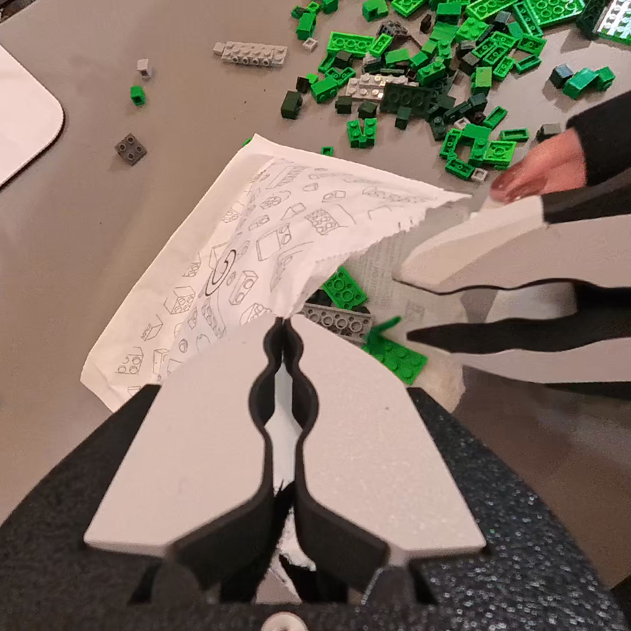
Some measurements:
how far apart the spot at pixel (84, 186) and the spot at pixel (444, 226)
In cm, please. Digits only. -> 25.2
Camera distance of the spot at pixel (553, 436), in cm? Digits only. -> 23.2
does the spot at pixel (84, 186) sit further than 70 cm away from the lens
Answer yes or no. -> No.
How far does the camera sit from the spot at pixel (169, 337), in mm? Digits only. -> 247
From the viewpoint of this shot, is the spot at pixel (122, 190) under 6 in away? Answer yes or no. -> No.
